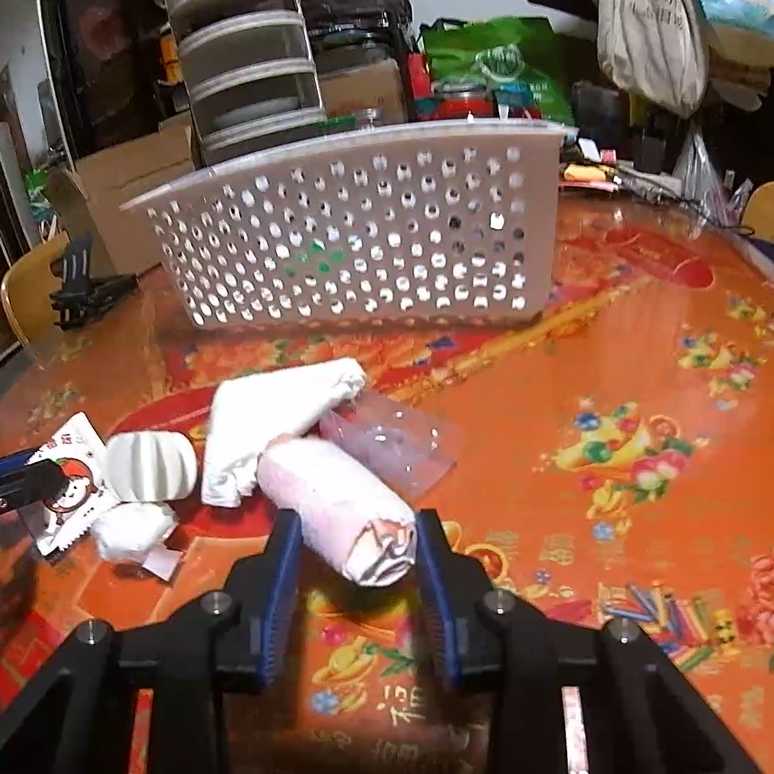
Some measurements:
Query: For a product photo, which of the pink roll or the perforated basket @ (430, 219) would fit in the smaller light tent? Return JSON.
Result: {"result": "the pink roll"}
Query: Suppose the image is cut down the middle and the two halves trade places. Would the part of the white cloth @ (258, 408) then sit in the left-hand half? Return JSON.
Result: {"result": "no"}
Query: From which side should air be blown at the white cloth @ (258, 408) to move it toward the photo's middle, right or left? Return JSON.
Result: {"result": "left"}
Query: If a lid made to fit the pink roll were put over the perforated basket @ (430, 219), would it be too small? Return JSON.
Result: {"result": "yes"}
